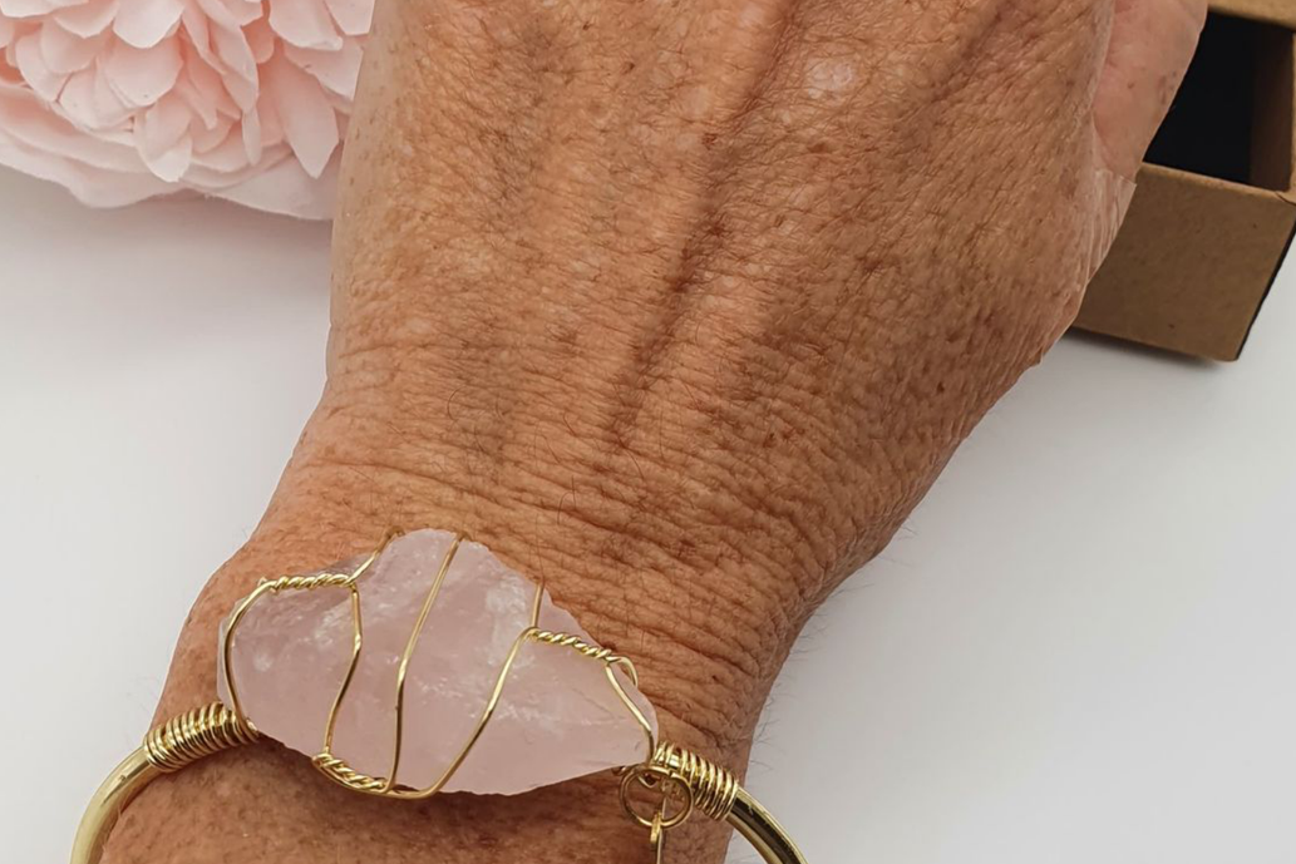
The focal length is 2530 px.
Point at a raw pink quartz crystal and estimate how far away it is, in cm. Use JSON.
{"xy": [437, 672], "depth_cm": 23.9}
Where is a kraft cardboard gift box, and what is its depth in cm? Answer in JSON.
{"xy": [1252, 8], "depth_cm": 33.4}
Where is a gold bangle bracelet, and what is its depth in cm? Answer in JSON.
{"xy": [428, 769], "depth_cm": 23.8}
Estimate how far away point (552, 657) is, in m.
0.243
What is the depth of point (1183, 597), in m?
0.315
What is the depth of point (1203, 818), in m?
0.295
